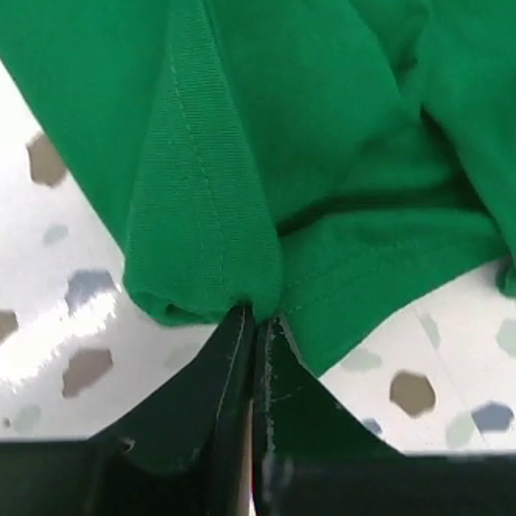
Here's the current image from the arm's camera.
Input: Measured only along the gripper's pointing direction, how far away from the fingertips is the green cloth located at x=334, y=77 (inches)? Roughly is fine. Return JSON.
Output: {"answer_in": 2}
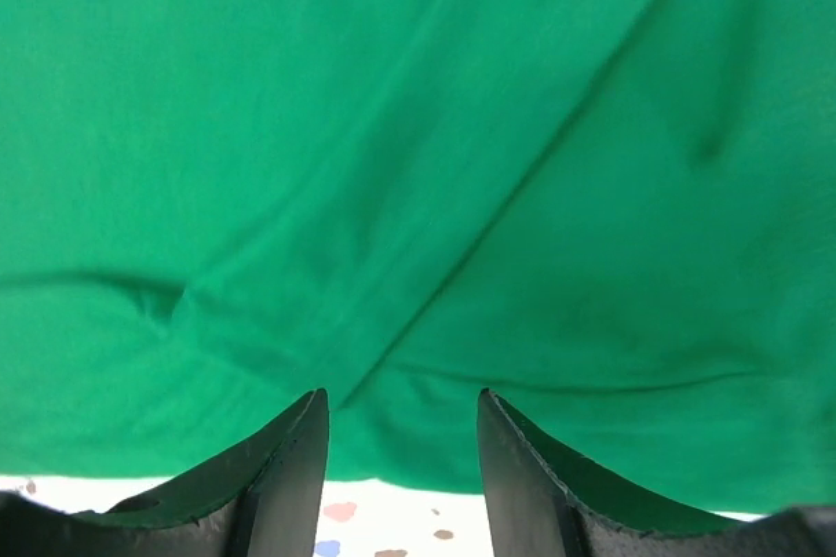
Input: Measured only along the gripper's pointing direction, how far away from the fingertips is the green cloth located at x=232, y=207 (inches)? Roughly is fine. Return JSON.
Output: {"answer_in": 3}
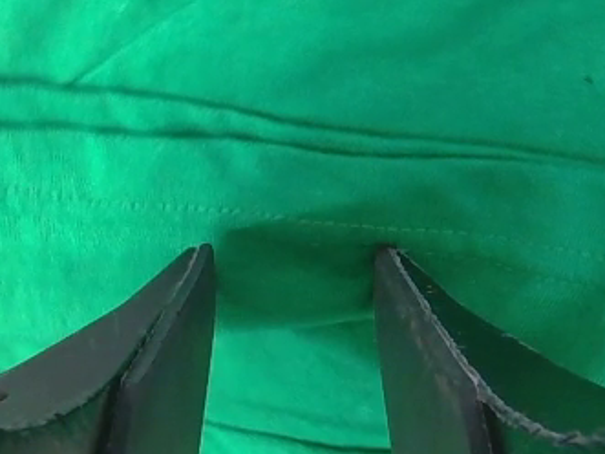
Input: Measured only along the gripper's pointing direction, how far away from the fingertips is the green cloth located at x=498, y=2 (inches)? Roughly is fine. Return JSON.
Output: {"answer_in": 1}
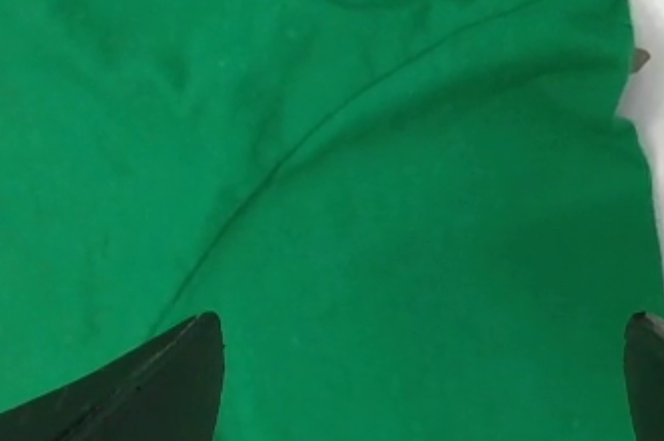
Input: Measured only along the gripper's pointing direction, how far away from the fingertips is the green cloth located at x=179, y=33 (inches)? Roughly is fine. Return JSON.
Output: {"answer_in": 4}
